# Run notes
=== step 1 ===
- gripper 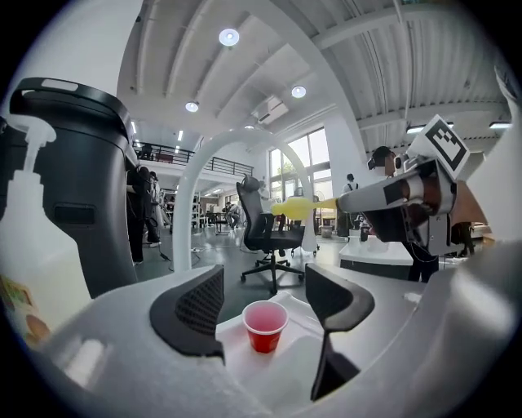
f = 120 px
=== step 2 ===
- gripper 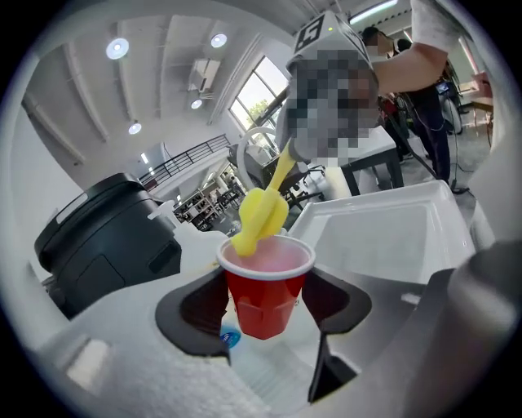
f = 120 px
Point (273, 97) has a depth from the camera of 3.71 meters.
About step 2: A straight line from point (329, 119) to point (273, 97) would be 5.34 meters long.
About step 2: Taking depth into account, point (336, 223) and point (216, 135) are 6.85 meters apart.
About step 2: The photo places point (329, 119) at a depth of 0.08 meters.
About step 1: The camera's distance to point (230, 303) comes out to 0.80 meters.
